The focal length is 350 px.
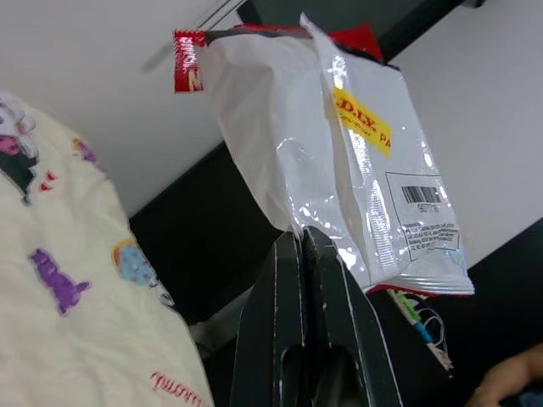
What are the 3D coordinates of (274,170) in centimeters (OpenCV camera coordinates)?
(0.0, -1.1, 11.8)

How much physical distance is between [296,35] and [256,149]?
2.80 inches

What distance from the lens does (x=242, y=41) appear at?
143mm

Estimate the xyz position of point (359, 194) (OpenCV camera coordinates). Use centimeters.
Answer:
(3.4, -0.3, 13.7)

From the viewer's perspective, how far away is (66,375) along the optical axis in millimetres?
475

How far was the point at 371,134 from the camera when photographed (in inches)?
6.20

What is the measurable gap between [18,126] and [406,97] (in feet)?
2.630

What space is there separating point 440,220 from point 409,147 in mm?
39

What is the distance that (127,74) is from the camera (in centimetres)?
85.9

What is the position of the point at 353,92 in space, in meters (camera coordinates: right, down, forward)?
(0.037, -0.051, 0.160)

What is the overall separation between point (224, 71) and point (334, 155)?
56 mm

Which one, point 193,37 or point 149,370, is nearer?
point 193,37

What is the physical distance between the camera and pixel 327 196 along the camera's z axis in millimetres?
127

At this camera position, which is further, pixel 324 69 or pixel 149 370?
pixel 149 370

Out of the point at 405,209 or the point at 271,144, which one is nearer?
the point at 271,144

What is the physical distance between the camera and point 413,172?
0.167 metres

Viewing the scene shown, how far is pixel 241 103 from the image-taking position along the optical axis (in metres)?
0.133

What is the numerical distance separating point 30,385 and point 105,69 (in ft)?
2.249

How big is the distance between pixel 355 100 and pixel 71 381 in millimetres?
535

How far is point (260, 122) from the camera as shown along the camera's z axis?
0.411 ft

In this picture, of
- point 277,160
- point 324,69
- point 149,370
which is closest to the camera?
point 277,160

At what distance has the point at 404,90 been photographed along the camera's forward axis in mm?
189

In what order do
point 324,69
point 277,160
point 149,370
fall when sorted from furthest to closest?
point 149,370 → point 324,69 → point 277,160
